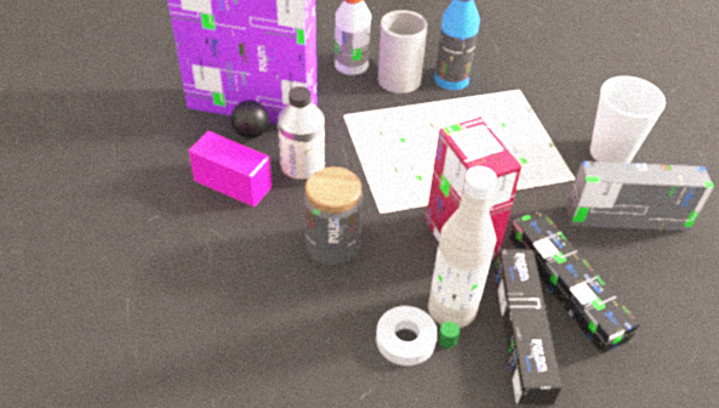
The spot at pixel column 363, row 43 sits deeper in the scene than the bottle seen at column 464, row 253, by 15.7 in.
Of the spot at pixel column 441, row 315 and the ball seen at column 250, row 119, the one farther from the camera is the ball seen at column 250, row 119.
From the viewpoint of this photo, the spot at pixel column 552, row 173 is 43.0 in away.
The z-distance from the camera to the spot at pixel column 484, row 100 is 47.3 in.
The distance from the camera to the spot at pixel column 560, row 3 exceeds that to the spot at pixel column 410, row 89 by 7.9 in.
